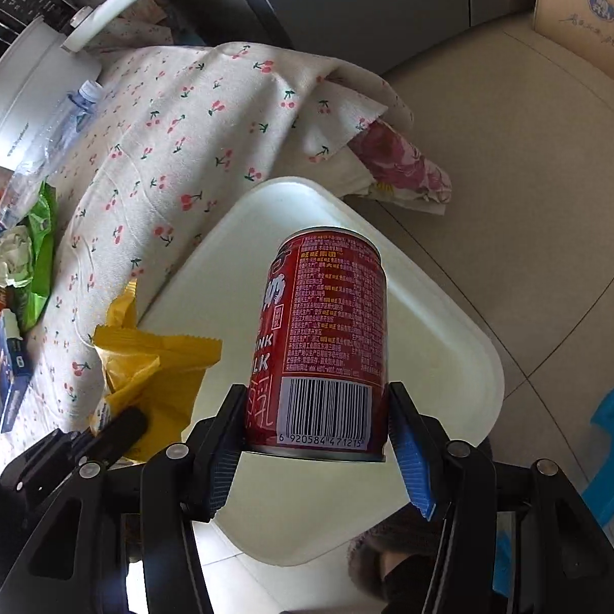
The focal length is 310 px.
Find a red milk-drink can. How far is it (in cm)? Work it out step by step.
Position in the image: (324, 345)
Edge pixels: (256, 340), (386, 346)
Apparent size = √((386 − 256)² + (346 − 340)²) = 130 px
Physical size ≈ 4.4 cm
Depth = focal length × physical size ÷ apparent size = 310 × 4.4 ÷ 130 = 10.5 cm
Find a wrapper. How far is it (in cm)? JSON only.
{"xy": [154, 365], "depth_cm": 14.2}
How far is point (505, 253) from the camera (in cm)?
38.4
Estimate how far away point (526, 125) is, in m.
0.385
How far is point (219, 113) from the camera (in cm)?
16.4
